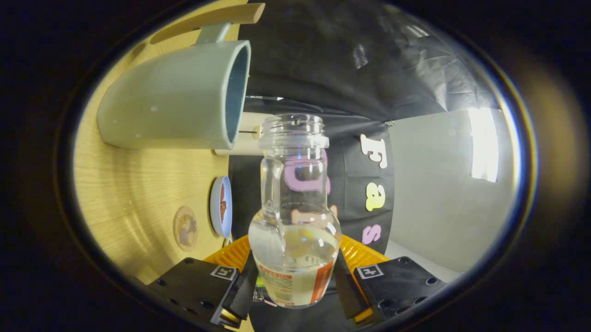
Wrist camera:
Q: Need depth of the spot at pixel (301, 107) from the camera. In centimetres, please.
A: 93.4 centimetres
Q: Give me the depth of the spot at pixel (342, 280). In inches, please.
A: 2.7 inches
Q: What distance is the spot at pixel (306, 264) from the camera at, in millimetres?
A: 74 millimetres
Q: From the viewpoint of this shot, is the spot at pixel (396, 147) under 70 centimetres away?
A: no
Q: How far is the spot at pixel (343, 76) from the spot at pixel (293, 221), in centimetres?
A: 81.2 centimetres
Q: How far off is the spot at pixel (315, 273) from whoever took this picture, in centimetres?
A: 7.4 centimetres
